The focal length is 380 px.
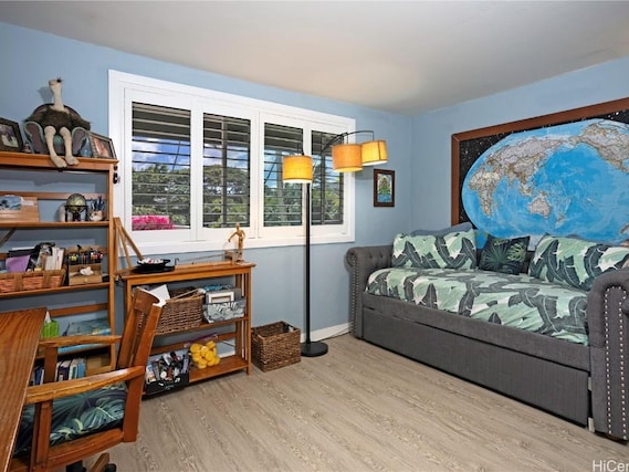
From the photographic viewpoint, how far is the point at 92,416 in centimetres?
143

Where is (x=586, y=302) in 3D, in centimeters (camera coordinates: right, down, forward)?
(160, 39, 216)

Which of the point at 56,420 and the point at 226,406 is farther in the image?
the point at 226,406

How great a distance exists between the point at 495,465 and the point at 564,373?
29.9 inches

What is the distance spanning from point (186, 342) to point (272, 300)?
0.82m

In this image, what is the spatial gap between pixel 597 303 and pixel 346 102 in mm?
2841

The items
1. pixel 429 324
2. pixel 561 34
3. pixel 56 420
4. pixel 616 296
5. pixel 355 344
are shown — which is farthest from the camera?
pixel 355 344

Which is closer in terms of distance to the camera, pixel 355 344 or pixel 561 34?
pixel 561 34

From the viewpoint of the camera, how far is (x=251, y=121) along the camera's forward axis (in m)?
3.33

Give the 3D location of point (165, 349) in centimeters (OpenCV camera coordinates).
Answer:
(-111, 85, 287)

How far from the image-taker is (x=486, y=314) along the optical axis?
2.61 m

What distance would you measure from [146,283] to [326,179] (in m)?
1.99

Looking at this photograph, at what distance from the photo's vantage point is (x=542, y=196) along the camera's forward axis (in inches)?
127

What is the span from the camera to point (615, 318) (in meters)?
1.96

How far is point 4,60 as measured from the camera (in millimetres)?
2382

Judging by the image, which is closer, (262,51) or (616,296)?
(616,296)

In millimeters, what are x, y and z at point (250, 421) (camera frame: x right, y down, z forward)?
(-380, 1109, 2279)

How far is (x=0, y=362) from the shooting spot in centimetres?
125

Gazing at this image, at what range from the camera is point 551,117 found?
3184 millimetres

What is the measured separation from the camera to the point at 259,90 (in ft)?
11.1

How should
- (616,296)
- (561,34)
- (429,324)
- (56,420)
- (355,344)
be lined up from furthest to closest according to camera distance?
(355,344), (429,324), (561,34), (616,296), (56,420)

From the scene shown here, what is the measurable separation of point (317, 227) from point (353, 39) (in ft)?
5.95

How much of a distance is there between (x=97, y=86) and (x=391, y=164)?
2.91 metres
